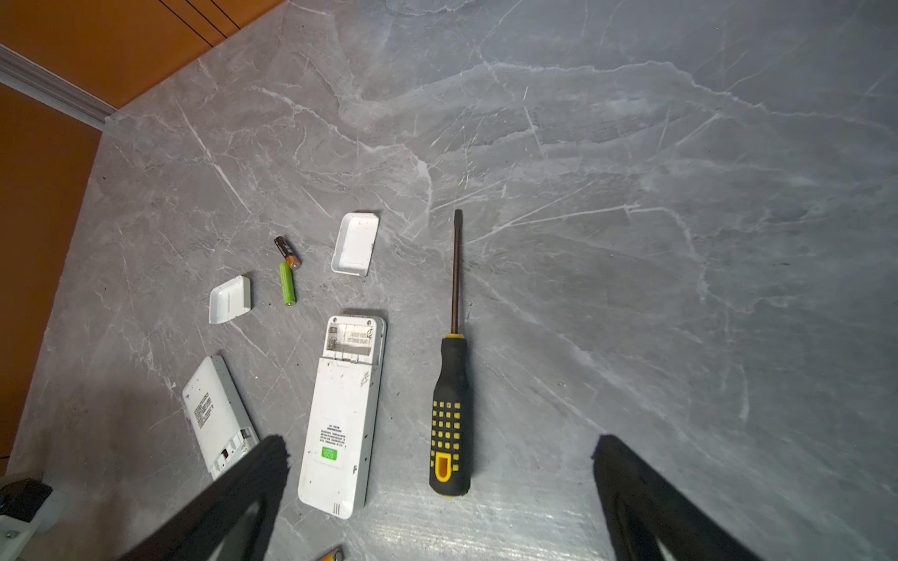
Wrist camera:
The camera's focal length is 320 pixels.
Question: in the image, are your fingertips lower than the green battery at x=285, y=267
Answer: yes

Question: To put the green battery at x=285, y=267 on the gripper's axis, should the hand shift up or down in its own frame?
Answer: down

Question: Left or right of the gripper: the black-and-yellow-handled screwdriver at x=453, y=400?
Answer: right

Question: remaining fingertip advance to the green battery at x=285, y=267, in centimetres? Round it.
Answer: 23 centimetres

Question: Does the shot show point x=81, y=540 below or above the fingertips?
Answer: below

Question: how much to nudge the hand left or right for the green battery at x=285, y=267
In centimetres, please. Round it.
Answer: 15 centimetres to the left

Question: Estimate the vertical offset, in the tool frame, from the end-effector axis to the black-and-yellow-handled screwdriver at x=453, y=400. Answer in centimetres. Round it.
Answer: 8 centimetres down

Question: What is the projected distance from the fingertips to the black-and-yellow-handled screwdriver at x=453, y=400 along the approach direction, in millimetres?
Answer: 87 millimetres

